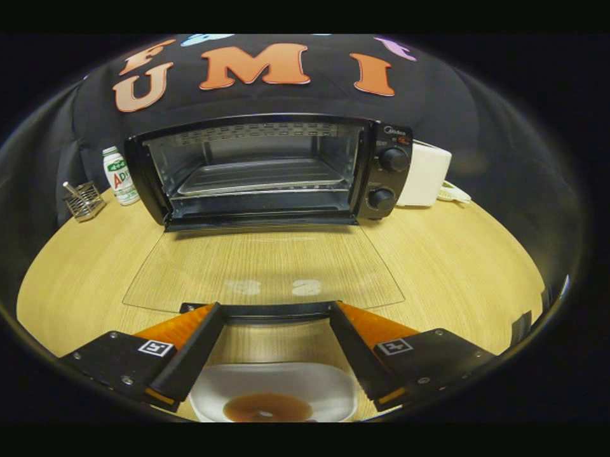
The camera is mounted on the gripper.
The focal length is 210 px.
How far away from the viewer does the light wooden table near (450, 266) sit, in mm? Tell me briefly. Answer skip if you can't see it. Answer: Looks like 251 millimetres.
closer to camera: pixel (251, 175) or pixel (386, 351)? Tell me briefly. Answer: Pixel (386, 351) is closest.
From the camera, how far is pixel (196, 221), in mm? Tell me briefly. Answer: Estimated at 276 millimetres.
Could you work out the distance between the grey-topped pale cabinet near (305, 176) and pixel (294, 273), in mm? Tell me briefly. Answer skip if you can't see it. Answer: skip
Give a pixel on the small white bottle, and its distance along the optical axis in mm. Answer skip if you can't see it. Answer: (119, 176), 324 millimetres
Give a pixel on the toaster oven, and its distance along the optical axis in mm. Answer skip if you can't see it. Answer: (272, 171), 338 millimetres
